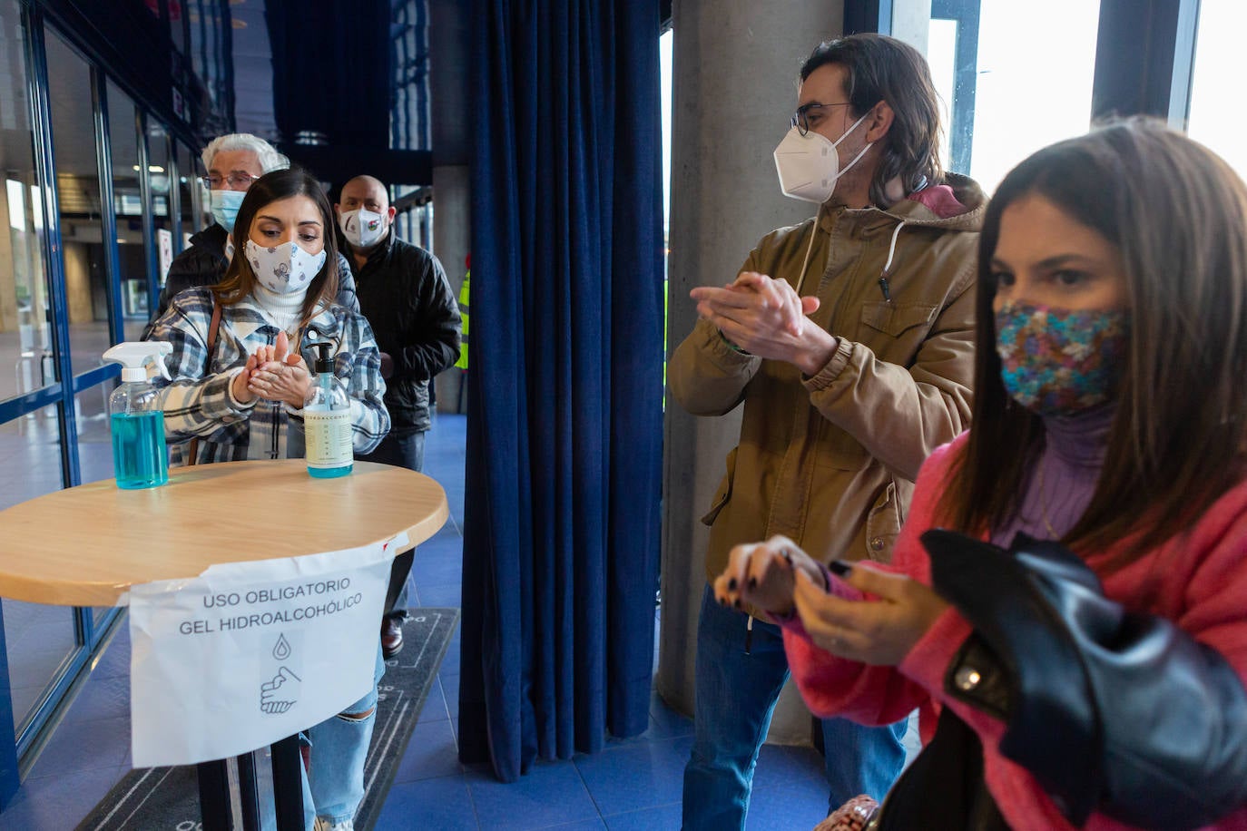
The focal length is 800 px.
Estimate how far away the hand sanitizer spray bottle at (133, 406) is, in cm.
141.3
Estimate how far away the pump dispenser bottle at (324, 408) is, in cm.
150.0
